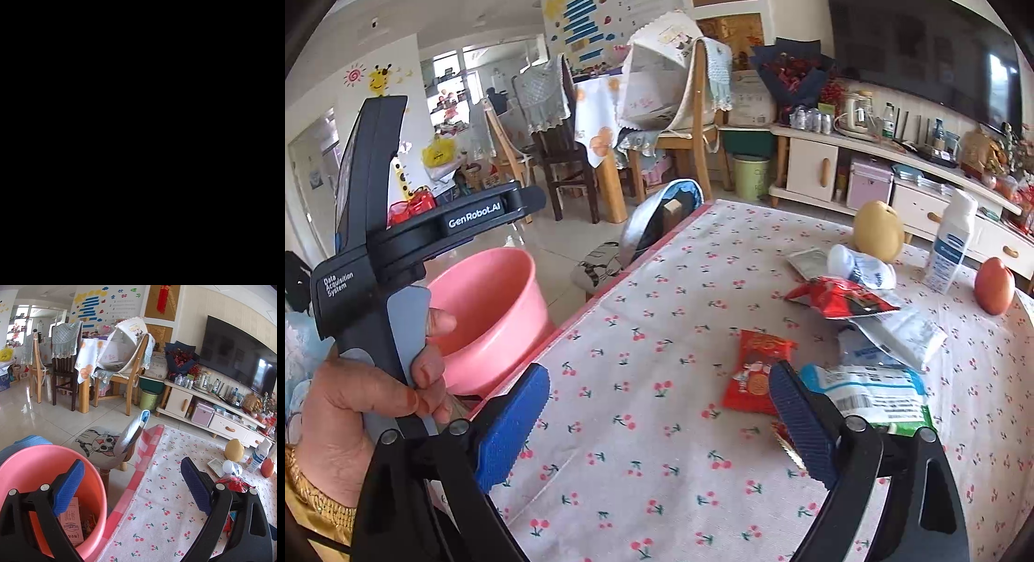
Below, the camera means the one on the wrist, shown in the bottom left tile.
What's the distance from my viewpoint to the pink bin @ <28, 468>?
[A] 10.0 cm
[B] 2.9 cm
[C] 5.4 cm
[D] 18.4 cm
[D] 18.4 cm
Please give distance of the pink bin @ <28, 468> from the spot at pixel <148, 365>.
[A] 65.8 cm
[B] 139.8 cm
[B] 139.8 cm
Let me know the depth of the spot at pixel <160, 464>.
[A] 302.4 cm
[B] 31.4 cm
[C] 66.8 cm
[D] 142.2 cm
[B] 31.4 cm
